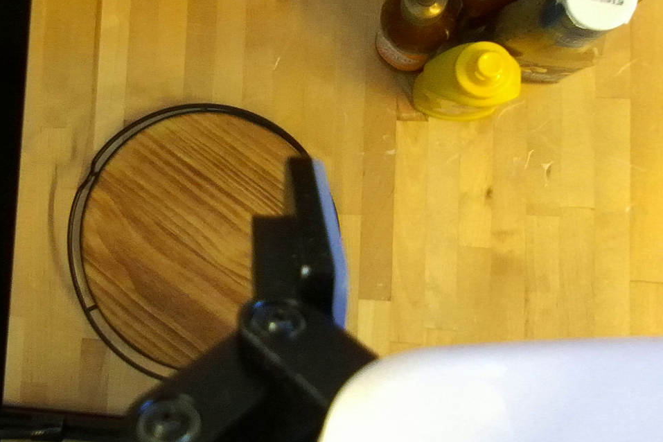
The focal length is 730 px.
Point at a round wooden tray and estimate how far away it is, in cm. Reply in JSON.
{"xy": [186, 176], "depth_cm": 65.4}
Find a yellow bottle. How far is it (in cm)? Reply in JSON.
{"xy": [468, 80], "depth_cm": 51.7}
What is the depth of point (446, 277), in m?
0.638
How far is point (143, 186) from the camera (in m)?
0.659
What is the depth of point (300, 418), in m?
0.100
